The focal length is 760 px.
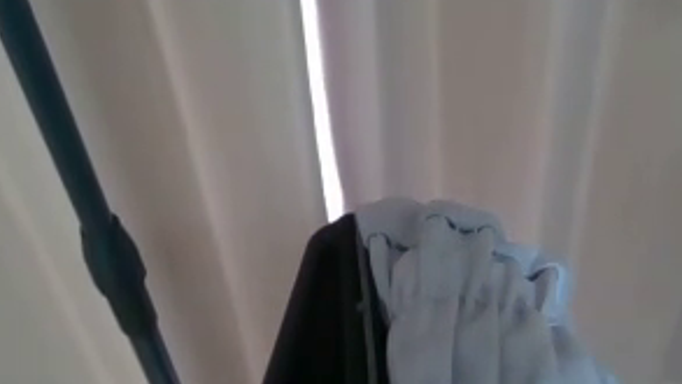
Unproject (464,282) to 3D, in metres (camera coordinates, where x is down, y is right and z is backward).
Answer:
(0.012, 0.016, -0.101)

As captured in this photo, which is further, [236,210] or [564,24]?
[236,210]

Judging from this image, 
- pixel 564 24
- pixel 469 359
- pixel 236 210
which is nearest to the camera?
pixel 469 359

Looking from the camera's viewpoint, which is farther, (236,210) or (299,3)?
(236,210)

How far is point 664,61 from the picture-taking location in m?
0.696

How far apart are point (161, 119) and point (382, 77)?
0.639 feet

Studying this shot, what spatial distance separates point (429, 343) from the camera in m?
0.091

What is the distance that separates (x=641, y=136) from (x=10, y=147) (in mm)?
574

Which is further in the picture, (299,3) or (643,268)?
(643,268)

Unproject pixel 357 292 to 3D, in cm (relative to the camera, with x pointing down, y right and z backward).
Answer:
(1.4, 0.2, -10.4)

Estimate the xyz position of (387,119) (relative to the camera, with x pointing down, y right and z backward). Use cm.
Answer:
(-5.8, 3.8, -64.3)

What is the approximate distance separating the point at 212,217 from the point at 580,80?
36.2 cm

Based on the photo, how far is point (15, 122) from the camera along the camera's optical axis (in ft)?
2.016

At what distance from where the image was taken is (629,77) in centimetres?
70.7

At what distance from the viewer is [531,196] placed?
0.742 metres

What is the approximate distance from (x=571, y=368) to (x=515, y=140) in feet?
2.059

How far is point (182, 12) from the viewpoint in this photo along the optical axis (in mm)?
590

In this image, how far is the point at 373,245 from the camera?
0.111 meters

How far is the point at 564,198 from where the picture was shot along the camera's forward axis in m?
0.785

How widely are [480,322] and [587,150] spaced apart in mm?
703

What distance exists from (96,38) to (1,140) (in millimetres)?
128

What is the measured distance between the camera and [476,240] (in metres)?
0.108

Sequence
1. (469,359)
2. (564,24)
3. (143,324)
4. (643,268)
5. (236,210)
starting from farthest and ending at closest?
(643,268), (236,210), (564,24), (143,324), (469,359)
